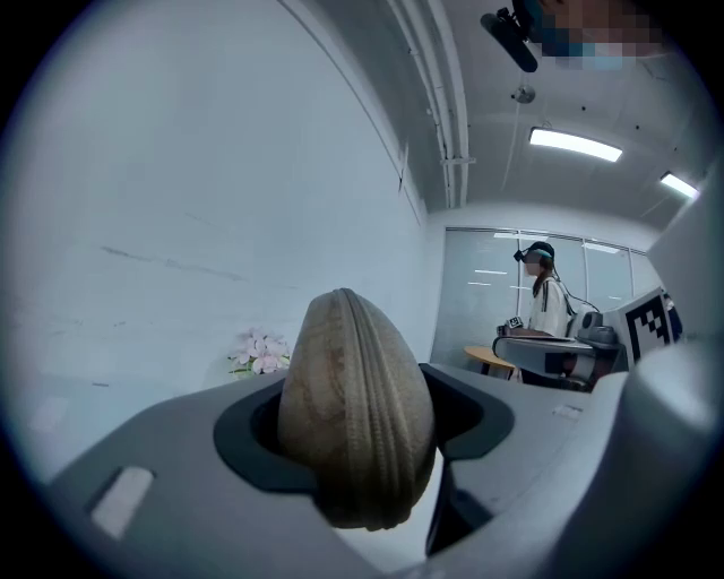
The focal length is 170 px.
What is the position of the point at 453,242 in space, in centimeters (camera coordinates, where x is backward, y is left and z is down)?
(-220.6, -124.4, -63.4)

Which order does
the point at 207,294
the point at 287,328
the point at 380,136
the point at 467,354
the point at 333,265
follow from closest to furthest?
the point at 207,294, the point at 287,328, the point at 333,265, the point at 380,136, the point at 467,354

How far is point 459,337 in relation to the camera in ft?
6.692

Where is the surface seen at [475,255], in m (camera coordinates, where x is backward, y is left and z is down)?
(-2.069, -1.512, -0.444)

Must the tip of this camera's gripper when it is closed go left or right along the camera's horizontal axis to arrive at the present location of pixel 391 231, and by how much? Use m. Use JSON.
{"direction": "right", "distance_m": 0.189}

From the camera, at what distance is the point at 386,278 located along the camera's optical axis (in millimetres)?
1156

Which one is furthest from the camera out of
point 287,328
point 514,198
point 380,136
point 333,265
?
point 514,198

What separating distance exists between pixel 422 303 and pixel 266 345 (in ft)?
7.051

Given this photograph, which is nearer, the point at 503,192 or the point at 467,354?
the point at 467,354

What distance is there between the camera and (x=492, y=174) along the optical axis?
2005mm

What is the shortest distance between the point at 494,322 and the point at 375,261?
195.2cm

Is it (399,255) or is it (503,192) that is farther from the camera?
(503,192)

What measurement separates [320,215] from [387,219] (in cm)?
63.6

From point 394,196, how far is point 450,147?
36.52 inches

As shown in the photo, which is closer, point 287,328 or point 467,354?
point 287,328

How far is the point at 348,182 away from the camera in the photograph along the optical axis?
27.14 inches

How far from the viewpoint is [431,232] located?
230.9 cm

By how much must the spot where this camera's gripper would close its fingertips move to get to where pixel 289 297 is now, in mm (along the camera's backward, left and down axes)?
(-391, 240, -21)

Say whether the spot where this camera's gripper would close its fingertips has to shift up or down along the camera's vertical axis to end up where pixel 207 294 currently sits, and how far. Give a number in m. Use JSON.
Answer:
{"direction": "up", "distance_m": 0.038}

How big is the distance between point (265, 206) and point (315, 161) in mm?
269

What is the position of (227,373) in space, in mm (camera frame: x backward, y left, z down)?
(-339, 346, 219)

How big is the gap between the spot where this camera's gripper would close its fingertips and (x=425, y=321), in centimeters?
227.8

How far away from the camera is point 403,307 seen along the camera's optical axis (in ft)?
5.115

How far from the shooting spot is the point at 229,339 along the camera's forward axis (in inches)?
13.55

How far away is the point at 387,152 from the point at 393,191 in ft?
0.931

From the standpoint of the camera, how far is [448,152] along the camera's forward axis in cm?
133.0

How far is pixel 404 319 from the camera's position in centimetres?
164.2
